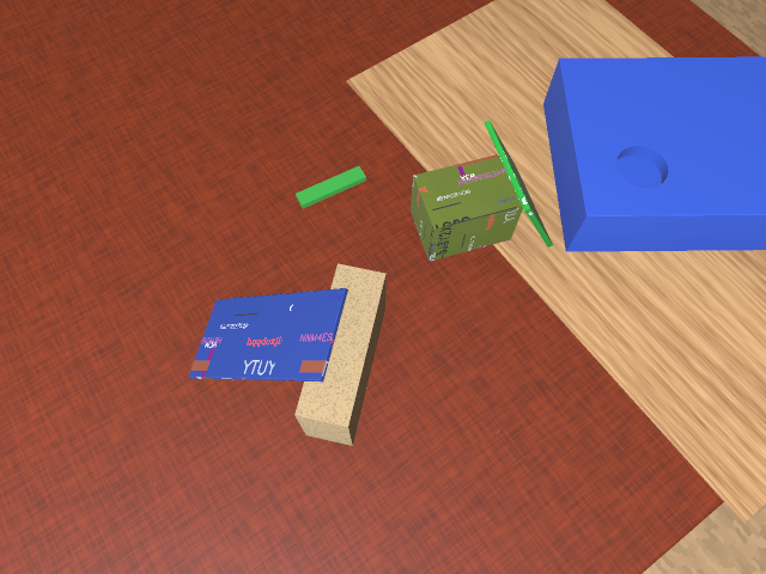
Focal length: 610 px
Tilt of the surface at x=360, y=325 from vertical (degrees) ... 90
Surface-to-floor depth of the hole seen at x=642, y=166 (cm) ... 1.3
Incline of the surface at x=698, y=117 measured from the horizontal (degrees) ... 0
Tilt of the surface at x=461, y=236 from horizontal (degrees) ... 90
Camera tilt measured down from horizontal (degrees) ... 65
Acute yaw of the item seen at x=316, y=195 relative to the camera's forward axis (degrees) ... 62
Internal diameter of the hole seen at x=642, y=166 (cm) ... 4.2
